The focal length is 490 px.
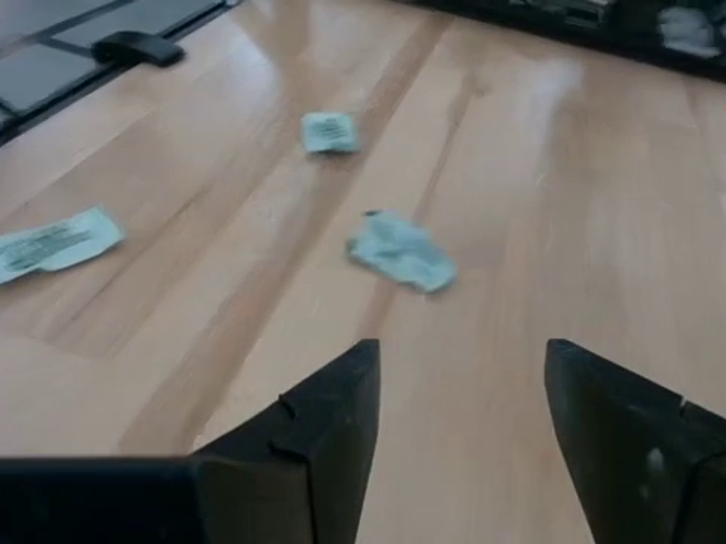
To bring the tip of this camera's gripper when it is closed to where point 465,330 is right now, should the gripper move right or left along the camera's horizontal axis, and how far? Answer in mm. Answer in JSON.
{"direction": "right", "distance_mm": 25}

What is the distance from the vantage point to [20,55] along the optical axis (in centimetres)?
35.3

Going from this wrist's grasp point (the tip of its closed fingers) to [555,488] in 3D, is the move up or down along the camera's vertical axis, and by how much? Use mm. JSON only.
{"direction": "down", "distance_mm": 60}

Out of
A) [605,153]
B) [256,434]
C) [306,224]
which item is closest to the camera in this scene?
[256,434]

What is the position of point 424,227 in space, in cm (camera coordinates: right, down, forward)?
(3.4, -2.4, 26.5)

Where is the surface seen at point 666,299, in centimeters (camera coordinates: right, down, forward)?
(15.9, 1.5, 24.0)

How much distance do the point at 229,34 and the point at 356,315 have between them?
0.301 meters

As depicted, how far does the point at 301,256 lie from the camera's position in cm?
24.3

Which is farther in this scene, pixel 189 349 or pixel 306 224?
pixel 306 224

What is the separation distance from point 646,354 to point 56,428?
9.48 inches

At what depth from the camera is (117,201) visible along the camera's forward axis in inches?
10.25

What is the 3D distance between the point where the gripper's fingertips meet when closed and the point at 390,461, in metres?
0.086

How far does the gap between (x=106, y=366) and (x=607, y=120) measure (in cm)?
37.2

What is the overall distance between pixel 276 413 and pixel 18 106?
0.327 meters

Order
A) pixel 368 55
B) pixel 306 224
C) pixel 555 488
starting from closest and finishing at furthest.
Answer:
pixel 555 488, pixel 306 224, pixel 368 55

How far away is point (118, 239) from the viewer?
24.1 centimetres

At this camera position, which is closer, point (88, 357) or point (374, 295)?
point (88, 357)

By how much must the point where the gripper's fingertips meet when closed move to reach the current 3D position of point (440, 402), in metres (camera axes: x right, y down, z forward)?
(0.009, 0.033, 0.086)

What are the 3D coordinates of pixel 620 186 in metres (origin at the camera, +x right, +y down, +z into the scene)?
(0.170, -0.057, 0.307)

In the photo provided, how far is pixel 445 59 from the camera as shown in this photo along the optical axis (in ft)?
1.367

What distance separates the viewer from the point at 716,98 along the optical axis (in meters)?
0.420

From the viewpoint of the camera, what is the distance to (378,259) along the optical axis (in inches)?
9.48

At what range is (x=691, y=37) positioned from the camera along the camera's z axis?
44.1 cm

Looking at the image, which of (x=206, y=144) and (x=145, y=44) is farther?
(x=145, y=44)

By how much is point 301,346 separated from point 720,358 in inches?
7.74

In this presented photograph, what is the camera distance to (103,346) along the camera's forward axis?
20.2cm

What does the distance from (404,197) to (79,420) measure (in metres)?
0.185
